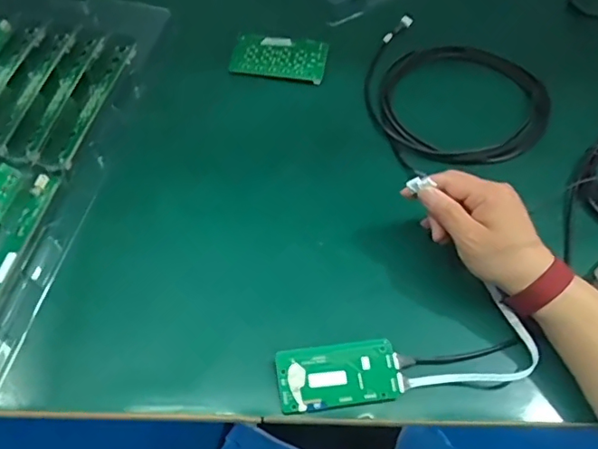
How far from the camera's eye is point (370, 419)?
42.5cm

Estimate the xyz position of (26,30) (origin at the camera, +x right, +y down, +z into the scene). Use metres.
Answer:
(-0.311, -0.221, 0.604)

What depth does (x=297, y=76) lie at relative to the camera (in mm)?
602

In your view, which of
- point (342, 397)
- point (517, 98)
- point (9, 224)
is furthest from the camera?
point (517, 98)

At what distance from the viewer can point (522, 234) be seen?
0.437 meters

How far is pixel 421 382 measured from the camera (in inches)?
17.12

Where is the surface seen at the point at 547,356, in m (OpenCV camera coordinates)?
(0.202, 0.107, 0.441)

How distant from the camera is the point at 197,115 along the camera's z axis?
0.568m

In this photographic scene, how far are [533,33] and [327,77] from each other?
1.008 ft

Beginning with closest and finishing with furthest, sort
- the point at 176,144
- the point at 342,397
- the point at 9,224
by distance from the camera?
the point at 342,397, the point at 9,224, the point at 176,144

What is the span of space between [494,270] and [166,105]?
363mm

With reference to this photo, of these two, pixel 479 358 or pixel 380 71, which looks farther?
pixel 380 71

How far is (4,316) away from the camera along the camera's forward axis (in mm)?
435

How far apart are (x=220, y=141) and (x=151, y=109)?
0.080m

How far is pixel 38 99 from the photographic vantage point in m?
0.555

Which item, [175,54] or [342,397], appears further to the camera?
[175,54]

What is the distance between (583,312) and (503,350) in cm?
6.9

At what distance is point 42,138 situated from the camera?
527 mm

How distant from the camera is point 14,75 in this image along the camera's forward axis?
570mm

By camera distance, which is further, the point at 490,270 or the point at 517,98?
the point at 517,98

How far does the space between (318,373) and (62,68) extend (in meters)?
0.434

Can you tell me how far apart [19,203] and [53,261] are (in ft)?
0.242

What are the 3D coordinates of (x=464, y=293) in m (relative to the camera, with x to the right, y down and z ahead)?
(0.145, 0.061, 0.475)
